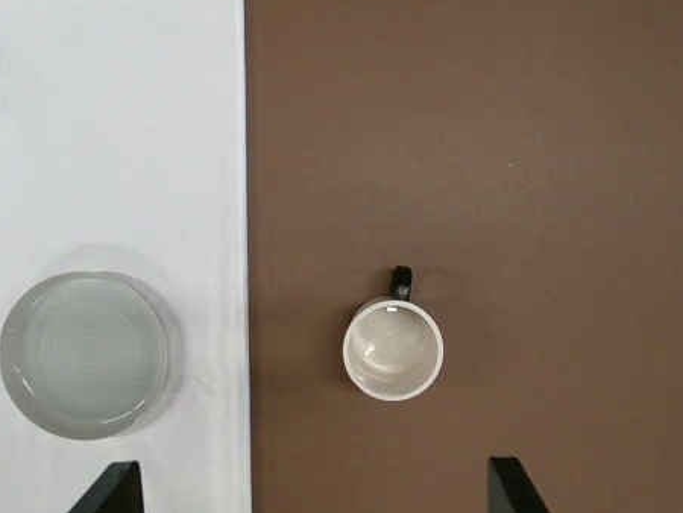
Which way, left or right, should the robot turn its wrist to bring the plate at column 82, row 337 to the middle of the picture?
Left.

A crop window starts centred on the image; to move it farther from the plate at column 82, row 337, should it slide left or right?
Right.

